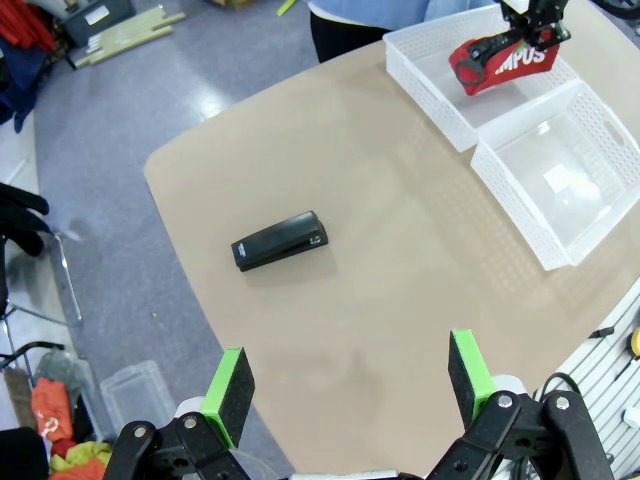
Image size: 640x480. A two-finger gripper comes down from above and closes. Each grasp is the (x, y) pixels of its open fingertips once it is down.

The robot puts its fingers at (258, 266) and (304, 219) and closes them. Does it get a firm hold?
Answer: No

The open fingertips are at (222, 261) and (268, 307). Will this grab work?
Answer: No

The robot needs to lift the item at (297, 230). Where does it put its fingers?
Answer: [[275, 274], [288, 212]]

